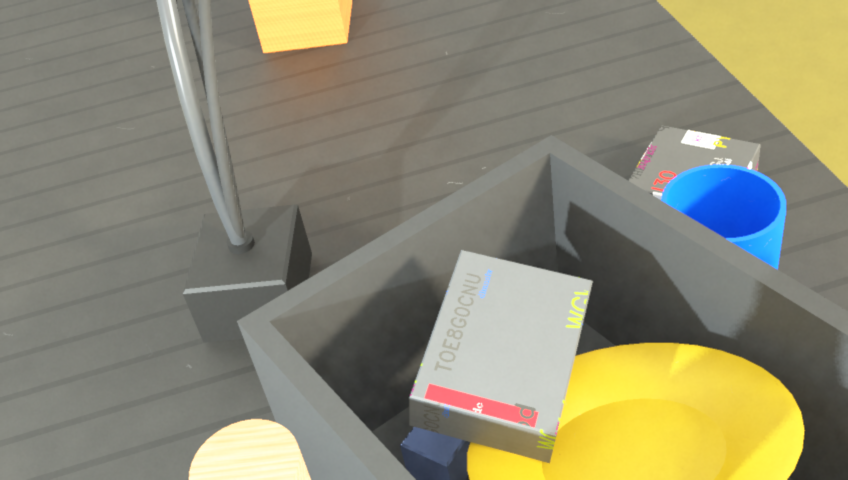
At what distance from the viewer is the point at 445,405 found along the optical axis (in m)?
0.421

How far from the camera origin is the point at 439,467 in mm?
496

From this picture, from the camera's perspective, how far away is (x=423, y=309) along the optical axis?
1.718 ft

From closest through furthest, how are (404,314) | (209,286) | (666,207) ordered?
(666,207), (404,314), (209,286)

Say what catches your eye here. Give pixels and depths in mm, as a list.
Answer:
- box (501, 356): 436 mm

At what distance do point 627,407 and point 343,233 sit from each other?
287 millimetres

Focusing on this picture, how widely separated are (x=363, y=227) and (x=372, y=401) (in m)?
0.180

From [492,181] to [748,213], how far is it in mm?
166

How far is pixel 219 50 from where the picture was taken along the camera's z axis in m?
0.903

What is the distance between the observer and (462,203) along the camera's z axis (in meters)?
0.503

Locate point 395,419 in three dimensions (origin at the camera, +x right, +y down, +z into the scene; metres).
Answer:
(-0.016, 0.102, 0.553)

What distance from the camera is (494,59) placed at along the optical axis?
82.6 centimetres

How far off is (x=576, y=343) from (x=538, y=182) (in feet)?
0.390

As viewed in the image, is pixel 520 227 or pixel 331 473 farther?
pixel 520 227

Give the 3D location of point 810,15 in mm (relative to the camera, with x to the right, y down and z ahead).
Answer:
(967, -562, 2438)

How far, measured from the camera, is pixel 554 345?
0.440m

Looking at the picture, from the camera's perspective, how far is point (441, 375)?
0.430 m

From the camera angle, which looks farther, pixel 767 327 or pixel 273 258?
pixel 273 258
